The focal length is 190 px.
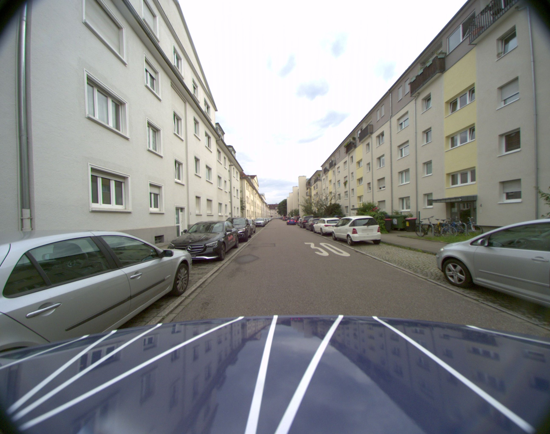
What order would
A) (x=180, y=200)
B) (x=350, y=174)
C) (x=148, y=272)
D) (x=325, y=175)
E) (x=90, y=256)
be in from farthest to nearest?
(x=325, y=175)
(x=350, y=174)
(x=180, y=200)
(x=148, y=272)
(x=90, y=256)

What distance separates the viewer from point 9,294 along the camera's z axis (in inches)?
58.2

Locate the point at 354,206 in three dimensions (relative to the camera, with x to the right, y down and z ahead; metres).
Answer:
(12.94, -2.11, 31.67)

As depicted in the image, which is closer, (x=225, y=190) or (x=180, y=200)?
(x=180, y=200)

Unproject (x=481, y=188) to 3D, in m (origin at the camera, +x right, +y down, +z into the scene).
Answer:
(12.91, -1.91, 12.16)

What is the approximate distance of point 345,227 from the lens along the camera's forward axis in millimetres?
10620

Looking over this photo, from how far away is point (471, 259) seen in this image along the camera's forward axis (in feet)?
12.9

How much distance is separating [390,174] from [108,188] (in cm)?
2429

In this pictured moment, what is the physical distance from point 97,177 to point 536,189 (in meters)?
19.4

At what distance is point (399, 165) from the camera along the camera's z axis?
20127 millimetres

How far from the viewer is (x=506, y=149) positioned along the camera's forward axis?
1114 cm

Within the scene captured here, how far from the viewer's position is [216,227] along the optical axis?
27.2 feet

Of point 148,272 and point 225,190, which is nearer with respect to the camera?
point 148,272

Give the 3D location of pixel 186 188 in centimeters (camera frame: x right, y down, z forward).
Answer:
(-634, -218, 1362)

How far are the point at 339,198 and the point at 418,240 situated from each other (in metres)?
30.2

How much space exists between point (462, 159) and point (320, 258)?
44.6 ft

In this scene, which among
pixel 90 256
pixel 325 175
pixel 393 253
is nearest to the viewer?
pixel 90 256

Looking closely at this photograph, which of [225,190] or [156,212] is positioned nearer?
[156,212]

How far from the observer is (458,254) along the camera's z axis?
169 inches

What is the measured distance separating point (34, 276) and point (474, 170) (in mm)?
19345

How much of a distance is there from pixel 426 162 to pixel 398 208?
541cm

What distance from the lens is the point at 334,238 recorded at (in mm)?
12873

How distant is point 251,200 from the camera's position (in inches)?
2043
